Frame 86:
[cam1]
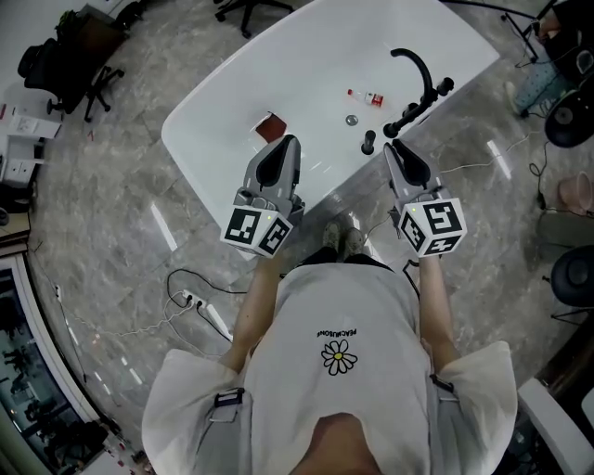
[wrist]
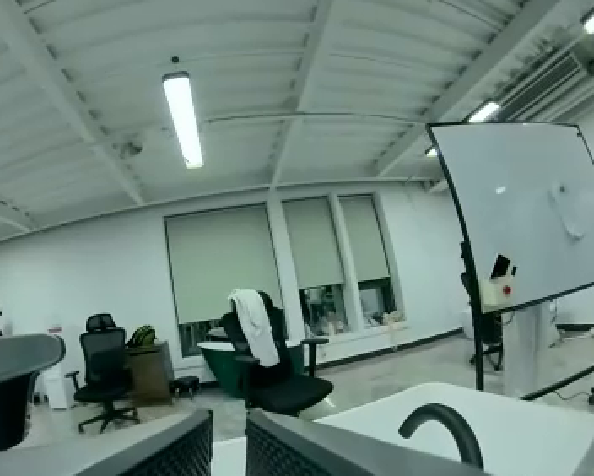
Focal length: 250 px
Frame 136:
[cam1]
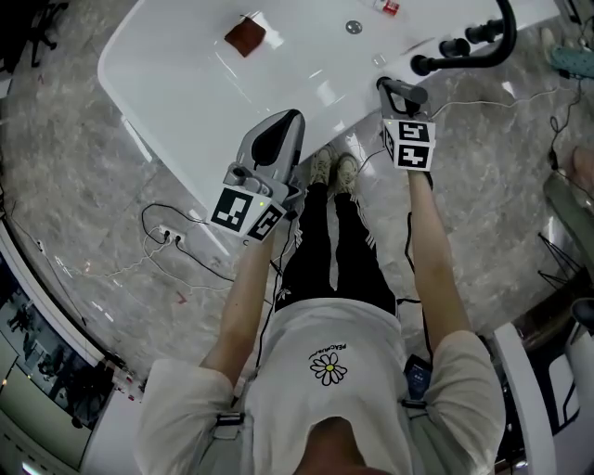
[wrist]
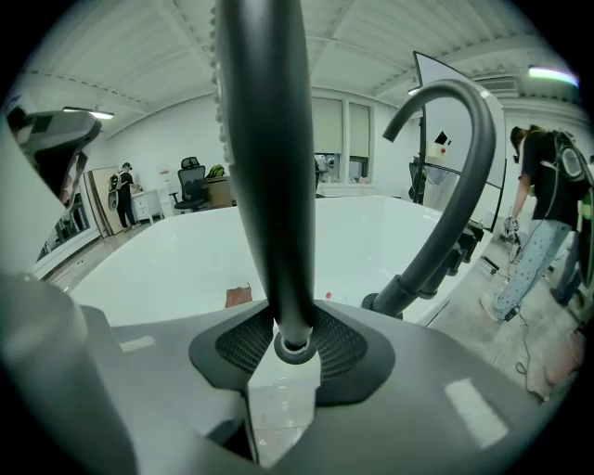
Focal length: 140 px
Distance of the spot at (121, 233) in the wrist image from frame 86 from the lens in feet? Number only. 10.0
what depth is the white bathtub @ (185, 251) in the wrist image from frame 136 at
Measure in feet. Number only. 2.1
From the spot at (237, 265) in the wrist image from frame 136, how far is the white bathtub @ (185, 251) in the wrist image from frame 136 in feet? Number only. 1.0
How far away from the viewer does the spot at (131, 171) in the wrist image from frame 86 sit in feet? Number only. 8.6
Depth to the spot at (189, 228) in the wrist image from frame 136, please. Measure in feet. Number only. 2.1
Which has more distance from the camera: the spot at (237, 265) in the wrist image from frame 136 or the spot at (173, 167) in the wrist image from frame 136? spot at (173, 167) in the wrist image from frame 136
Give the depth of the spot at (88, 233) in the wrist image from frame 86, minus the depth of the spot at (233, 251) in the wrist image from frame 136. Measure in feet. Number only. 7.1
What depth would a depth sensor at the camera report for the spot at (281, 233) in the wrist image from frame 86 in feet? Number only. 12.1
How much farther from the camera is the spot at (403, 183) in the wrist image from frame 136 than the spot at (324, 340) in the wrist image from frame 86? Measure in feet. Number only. 5.6
